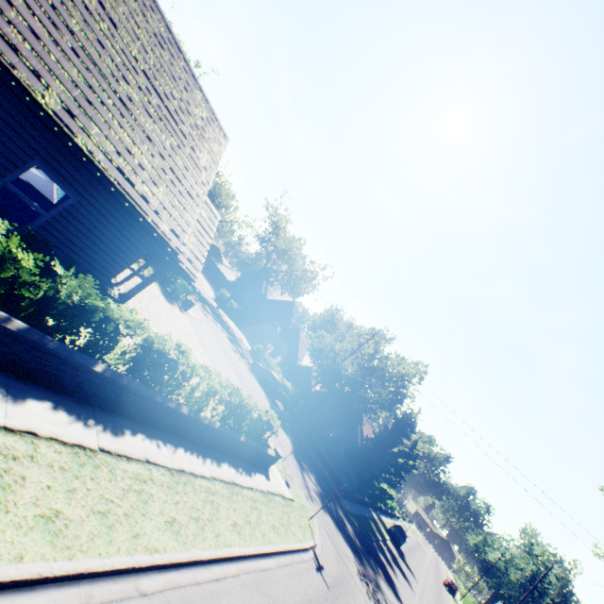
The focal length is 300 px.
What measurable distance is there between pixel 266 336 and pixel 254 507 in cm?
4039

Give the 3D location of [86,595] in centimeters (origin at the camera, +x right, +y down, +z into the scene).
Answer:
(-298, 404, 417)

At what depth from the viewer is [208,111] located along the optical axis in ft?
38.5

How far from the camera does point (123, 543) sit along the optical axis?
5043 millimetres

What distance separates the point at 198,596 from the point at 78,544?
2.81 metres

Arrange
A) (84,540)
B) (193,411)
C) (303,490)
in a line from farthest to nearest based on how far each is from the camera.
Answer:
(303,490) → (193,411) → (84,540)

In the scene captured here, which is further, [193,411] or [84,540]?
[193,411]

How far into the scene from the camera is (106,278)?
8539mm

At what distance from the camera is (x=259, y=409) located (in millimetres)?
12195

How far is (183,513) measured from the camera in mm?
6828

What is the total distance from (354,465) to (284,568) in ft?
73.7

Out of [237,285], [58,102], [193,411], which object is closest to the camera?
[58,102]

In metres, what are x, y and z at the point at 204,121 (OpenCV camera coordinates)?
(-3.68, -6.81, 11.38)

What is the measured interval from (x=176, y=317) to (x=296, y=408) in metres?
18.3

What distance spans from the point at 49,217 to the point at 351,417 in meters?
28.1

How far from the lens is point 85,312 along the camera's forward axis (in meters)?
6.39

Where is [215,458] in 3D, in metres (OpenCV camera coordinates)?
(-2.89, 5.23, 10.11)

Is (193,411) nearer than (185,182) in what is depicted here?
Yes

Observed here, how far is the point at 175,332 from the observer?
54.0 feet

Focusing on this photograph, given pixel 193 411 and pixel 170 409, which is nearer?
pixel 170 409

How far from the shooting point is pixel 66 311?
606 cm

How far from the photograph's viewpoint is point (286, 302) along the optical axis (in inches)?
2381

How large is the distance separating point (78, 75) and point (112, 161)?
5.89 feet
